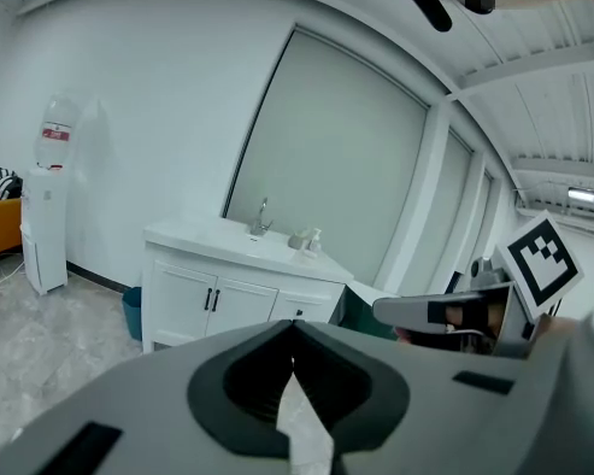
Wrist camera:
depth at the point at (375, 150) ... 147 centimeters.
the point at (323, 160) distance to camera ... 138 centimeters.
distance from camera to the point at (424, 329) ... 13 centimeters.
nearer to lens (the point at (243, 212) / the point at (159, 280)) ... The point at (159, 280).
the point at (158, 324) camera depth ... 74 centimeters.
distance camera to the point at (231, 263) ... 76 centimeters.
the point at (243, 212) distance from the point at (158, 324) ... 92 centimeters.
